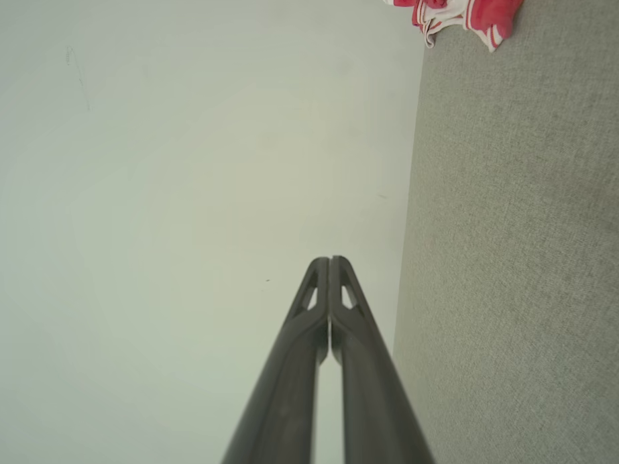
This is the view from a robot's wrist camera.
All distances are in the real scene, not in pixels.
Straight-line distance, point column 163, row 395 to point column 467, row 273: 86 cm.
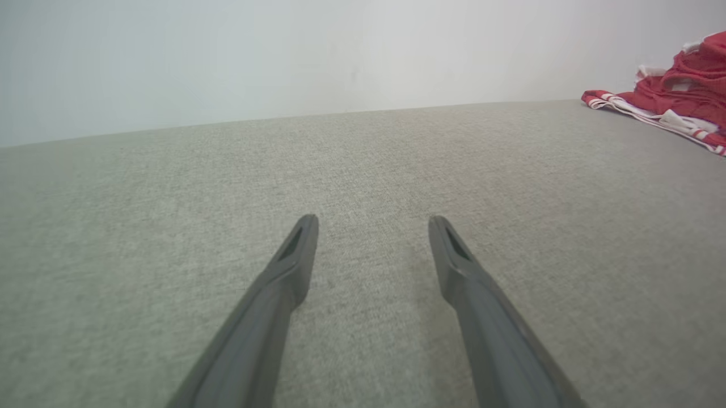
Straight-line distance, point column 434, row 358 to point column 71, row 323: 12 cm.
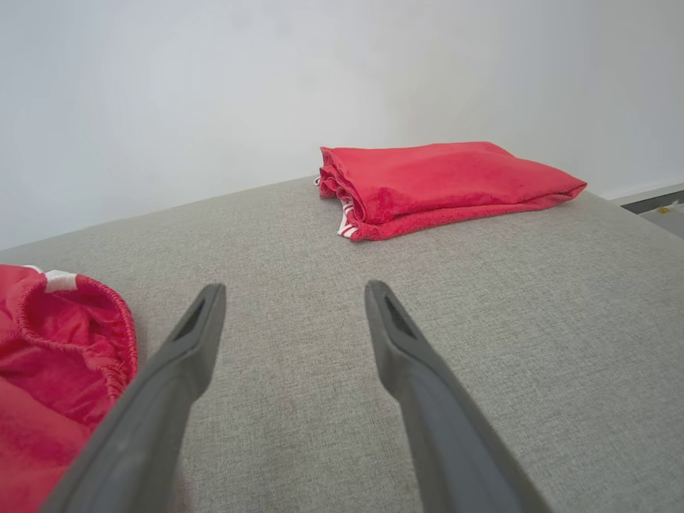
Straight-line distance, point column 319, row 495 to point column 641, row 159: 103 cm.
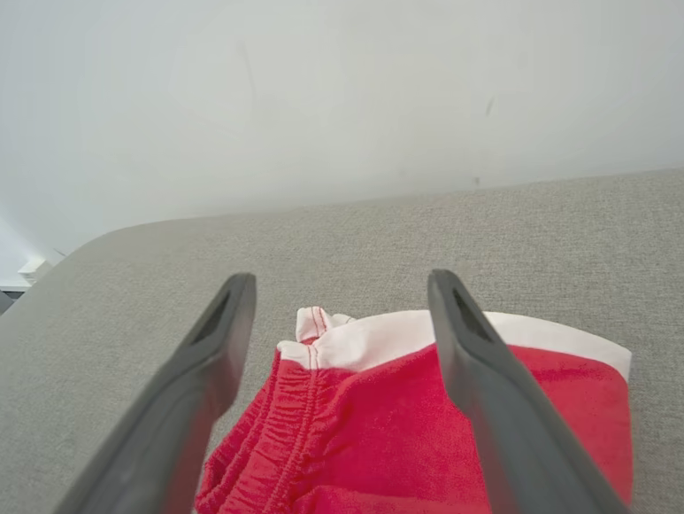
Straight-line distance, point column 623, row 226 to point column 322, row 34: 37 cm.
